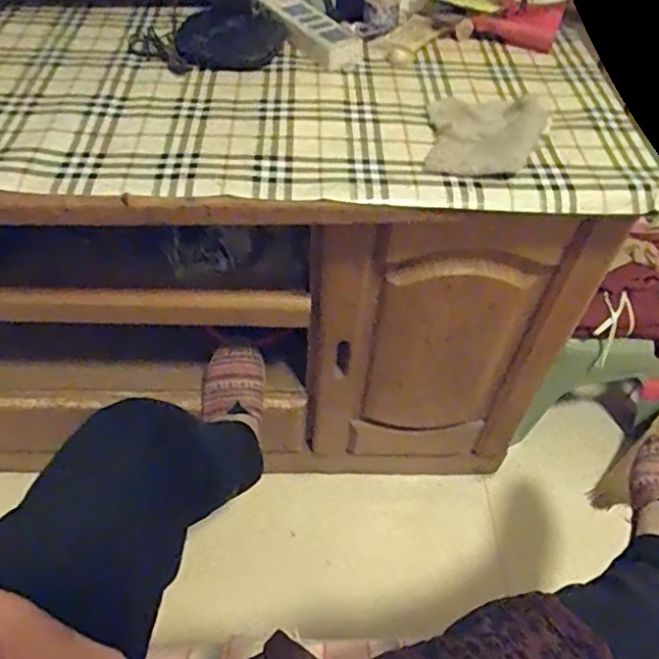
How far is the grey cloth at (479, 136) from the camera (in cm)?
65.8
